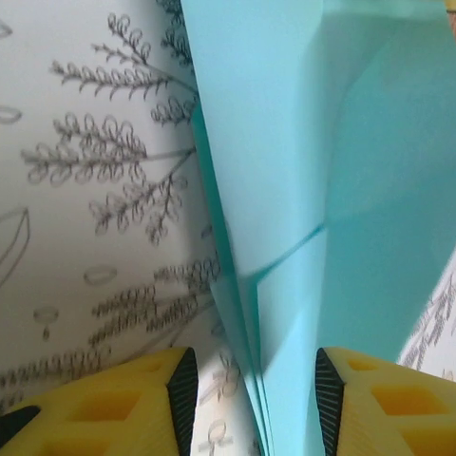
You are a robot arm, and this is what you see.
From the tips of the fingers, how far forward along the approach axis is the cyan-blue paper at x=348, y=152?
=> 58 mm
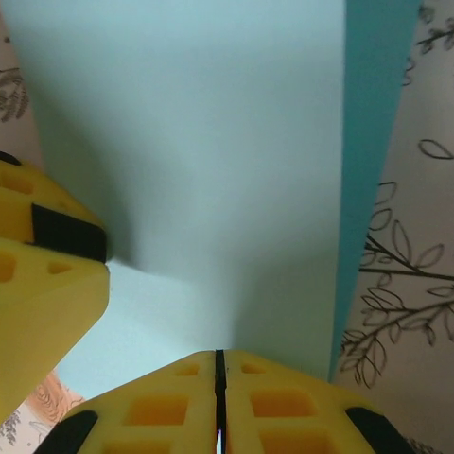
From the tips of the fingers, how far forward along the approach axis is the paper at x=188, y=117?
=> 19 mm
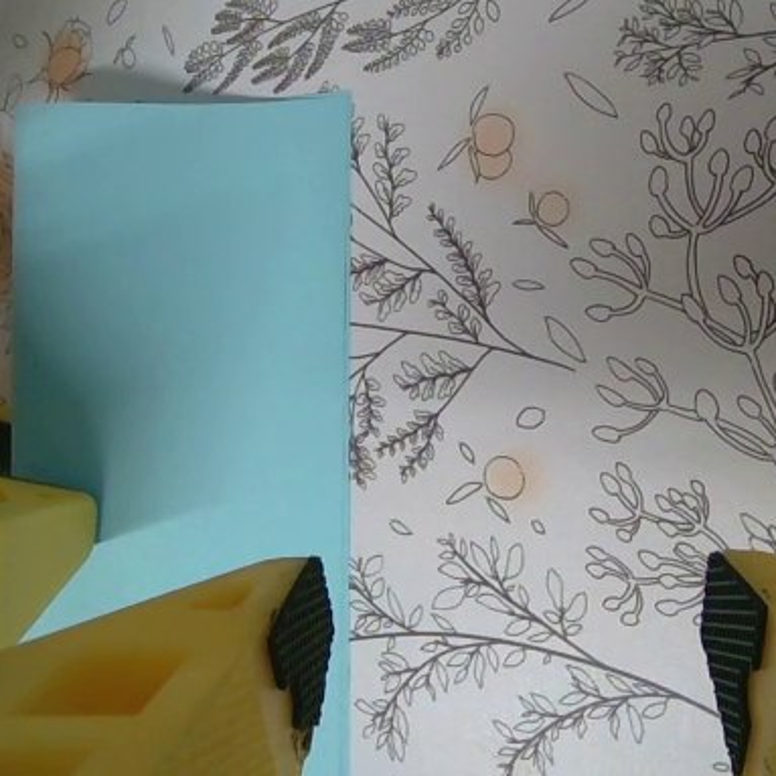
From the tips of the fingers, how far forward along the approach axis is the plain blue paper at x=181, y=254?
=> 109 mm
